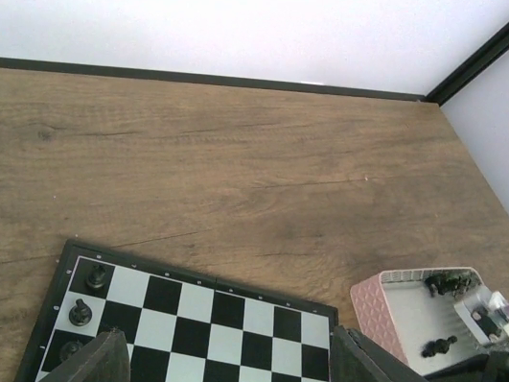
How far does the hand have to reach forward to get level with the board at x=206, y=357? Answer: 17.4 cm
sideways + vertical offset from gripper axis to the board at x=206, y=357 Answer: left by 2.0 cm; down by 17.9 cm
